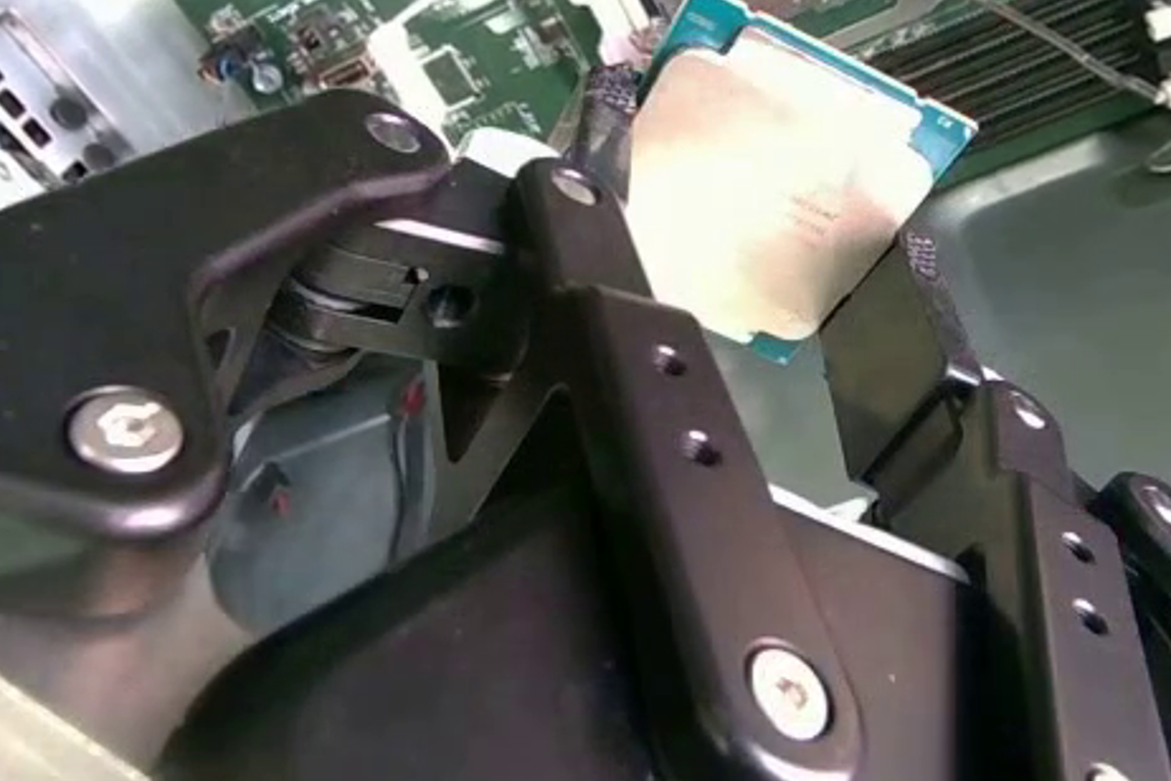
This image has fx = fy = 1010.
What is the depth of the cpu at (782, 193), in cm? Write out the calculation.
True size: about 4.3 cm
Edge pixels: (638, 117), (884, 247)
Size in the image = sqrt((884 - 638)^2 + (247 - 117)^2) = 278 px
Distance = focal length * true size / size in the image = 1010 * 4.3 / 278 = 15.6 cm
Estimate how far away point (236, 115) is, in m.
0.295
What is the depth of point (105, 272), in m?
0.072
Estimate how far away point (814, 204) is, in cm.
15.0
